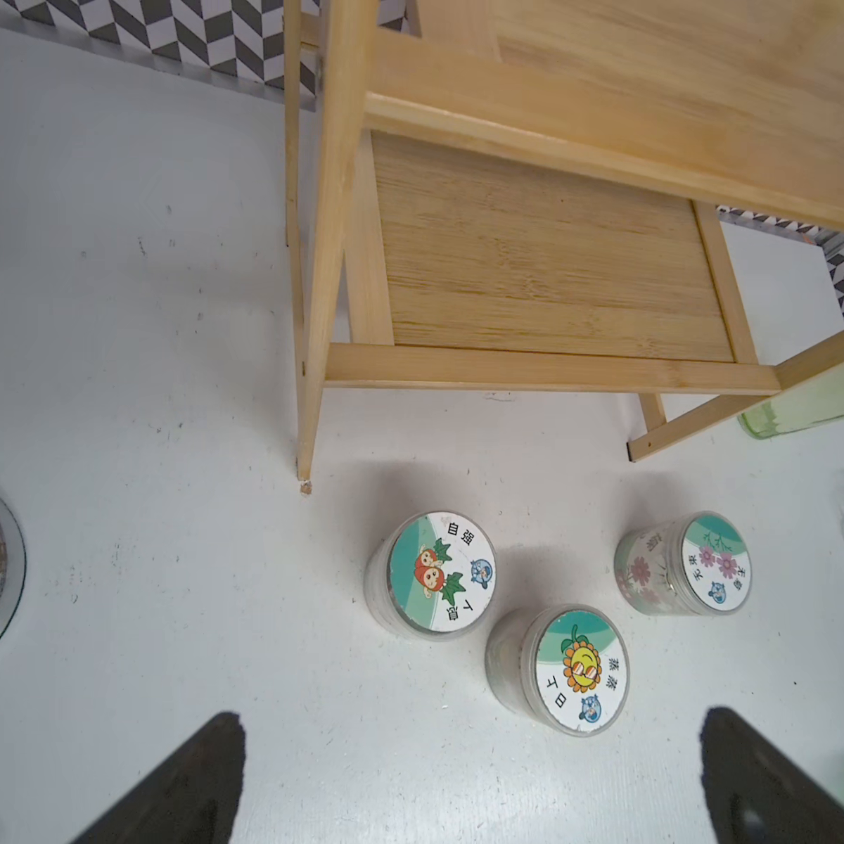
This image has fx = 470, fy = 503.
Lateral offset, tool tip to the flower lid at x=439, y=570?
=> 0.8 centimeters left.
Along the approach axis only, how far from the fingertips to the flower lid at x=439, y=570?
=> 18.9 centimeters.
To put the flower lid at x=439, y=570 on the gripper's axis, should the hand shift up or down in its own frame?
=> Down.
